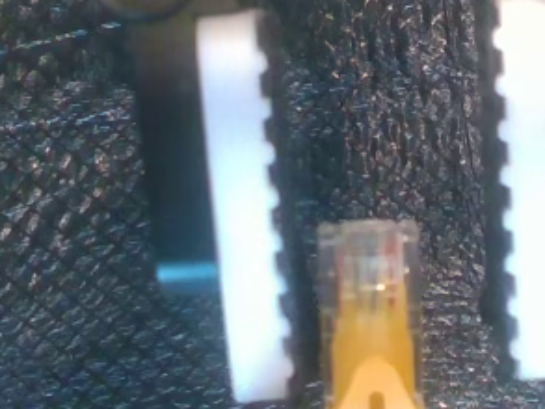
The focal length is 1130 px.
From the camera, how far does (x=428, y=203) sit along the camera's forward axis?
451 mm

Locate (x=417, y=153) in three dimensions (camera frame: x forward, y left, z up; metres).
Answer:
(0.454, -0.058, 0.021)

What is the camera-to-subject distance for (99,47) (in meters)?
0.467

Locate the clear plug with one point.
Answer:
(369, 264)

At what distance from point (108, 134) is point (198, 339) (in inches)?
3.52

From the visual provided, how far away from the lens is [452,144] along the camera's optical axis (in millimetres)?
454

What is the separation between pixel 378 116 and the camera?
457 mm

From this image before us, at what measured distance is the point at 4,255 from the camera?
1.496 feet

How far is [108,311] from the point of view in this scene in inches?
17.75

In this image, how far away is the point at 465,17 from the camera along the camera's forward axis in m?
0.461

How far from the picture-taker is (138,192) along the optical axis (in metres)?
0.459

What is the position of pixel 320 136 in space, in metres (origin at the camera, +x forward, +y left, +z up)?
(0.457, -0.019, 0.027)

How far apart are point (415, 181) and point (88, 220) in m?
0.131

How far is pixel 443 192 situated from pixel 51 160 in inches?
6.15
